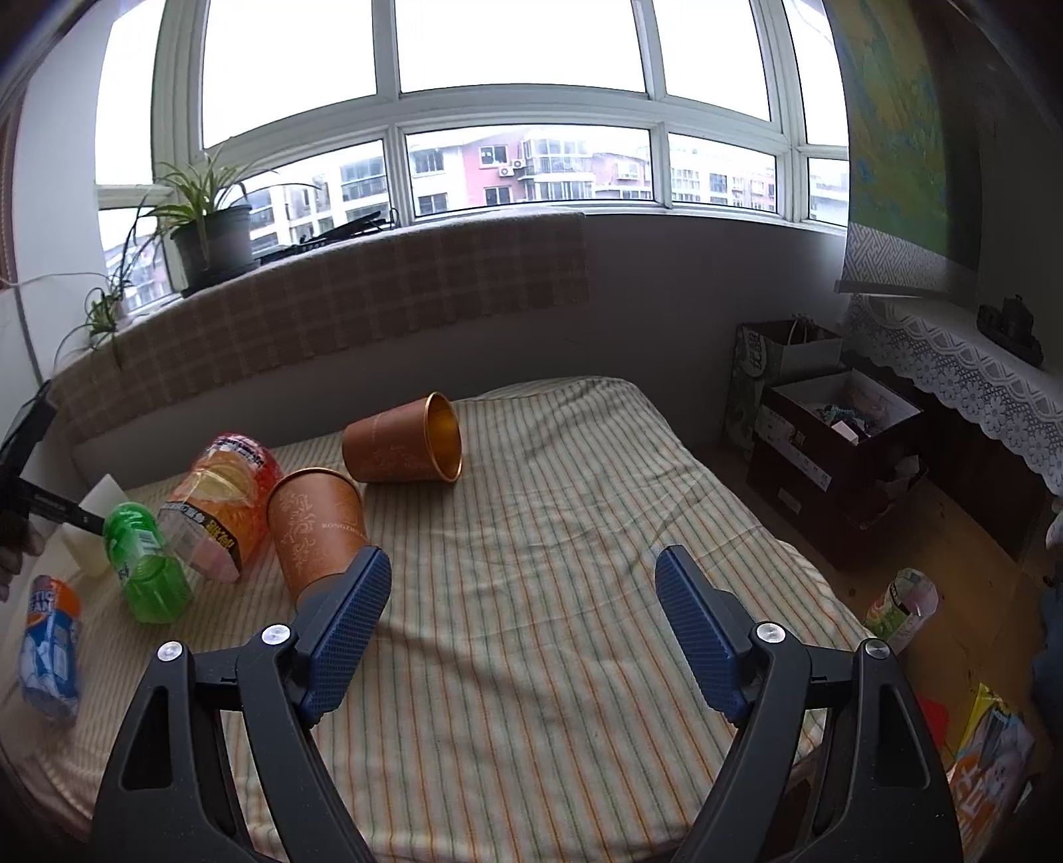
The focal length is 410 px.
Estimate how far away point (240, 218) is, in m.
0.446
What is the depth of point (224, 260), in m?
0.449
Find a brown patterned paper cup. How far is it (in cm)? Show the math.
Pixel: (411, 441)
Edges: (402, 405), (402, 481)
Span in pixels = 481 - 405 = 76 px
Actual span ~ 5.7 cm
Depth = focal length * actual span / span in pixels = 410 * 5.7 / 76 = 30.8 cm
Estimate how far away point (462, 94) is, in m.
0.873
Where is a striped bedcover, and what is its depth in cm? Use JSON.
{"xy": [522, 711], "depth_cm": 16.5}
